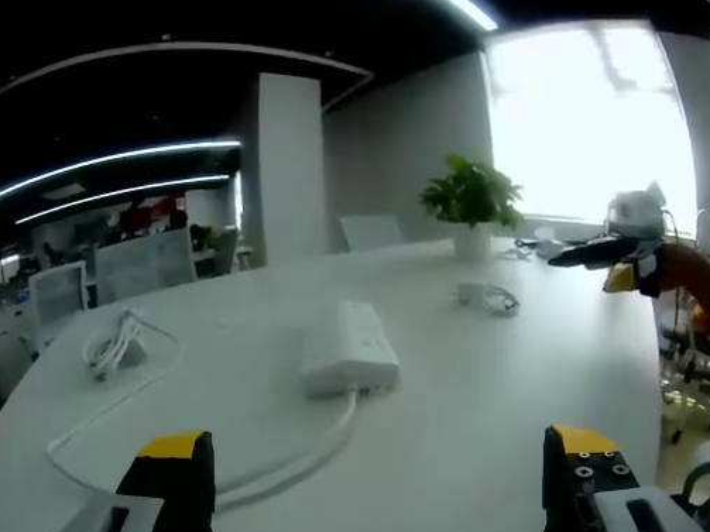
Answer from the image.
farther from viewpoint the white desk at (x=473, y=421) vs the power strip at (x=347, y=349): The power strip
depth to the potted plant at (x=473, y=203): 95.9 centimetres
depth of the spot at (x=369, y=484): 13.4 centimetres
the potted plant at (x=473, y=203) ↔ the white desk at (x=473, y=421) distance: 90.7 centimetres
